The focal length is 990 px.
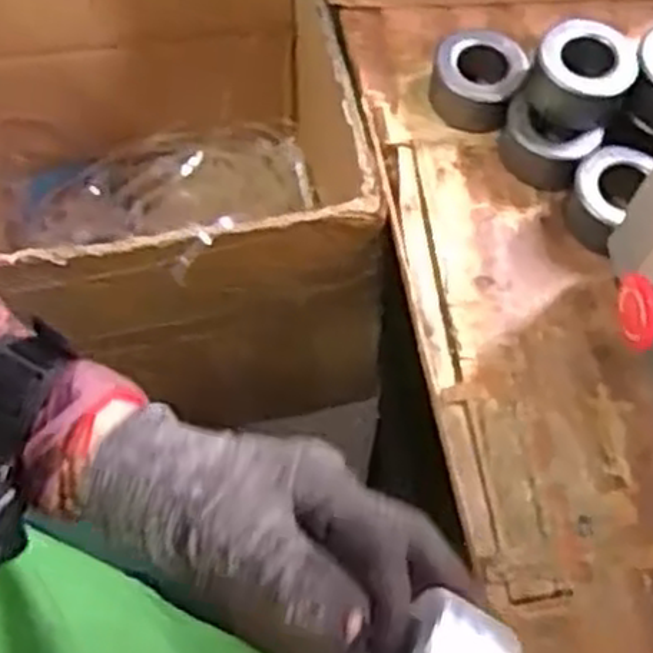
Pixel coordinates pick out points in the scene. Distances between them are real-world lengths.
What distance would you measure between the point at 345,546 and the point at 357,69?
40.4 centimetres

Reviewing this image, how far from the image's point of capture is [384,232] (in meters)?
0.622

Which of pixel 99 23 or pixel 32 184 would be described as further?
pixel 32 184

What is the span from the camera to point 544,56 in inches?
23.48

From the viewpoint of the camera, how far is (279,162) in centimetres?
98.7

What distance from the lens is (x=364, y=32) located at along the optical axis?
0.691 metres

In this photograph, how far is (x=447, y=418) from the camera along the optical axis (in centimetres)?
56.6

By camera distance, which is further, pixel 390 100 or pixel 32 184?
pixel 32 184

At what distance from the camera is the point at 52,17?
0.823 meters

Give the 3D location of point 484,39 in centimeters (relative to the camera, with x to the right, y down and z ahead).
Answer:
(10.5, -19.0, 64.3)

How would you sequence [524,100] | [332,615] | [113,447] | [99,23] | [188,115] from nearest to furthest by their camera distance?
[332,615] < [113,447] < [524,100] < [99,23] < [188,115]

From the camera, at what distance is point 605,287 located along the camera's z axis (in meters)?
0.602

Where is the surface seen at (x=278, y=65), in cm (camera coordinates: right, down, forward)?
(-4.4, -24.5, 92.2)

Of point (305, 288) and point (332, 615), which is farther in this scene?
point (305, 288)

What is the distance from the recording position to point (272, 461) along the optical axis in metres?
0.383

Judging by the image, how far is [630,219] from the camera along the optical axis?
22.69 inches

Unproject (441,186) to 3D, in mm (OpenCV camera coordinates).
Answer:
(75, -91, 639)

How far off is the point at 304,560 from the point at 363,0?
0.453 m

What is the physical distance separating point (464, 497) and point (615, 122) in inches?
10.33

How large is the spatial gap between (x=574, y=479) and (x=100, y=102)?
1.871ft

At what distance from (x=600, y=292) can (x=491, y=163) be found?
115 millimetres

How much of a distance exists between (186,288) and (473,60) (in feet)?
0.791

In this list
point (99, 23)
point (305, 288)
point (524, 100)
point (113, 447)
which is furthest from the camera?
point (99, 23)
